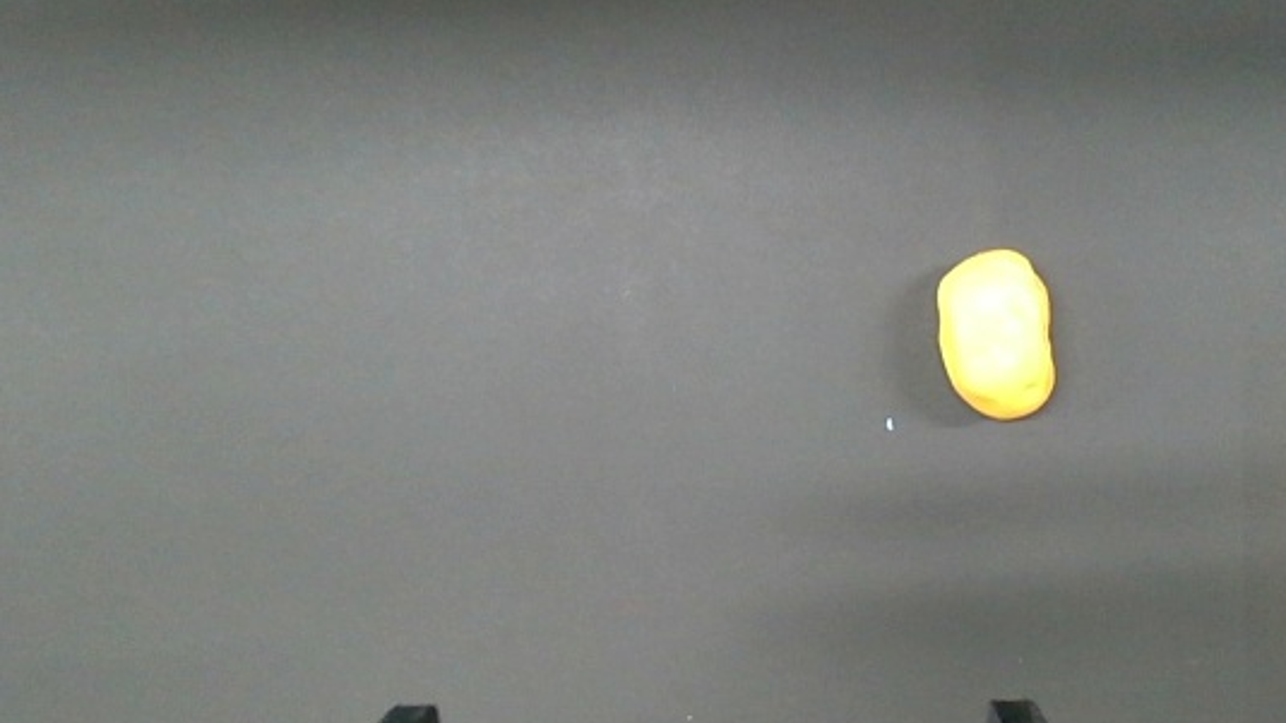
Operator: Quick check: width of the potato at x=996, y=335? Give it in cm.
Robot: About 6.2 cm
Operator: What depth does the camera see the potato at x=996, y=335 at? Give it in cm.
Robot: About 50.0 cm
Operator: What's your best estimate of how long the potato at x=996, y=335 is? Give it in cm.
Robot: About 9.5 cm
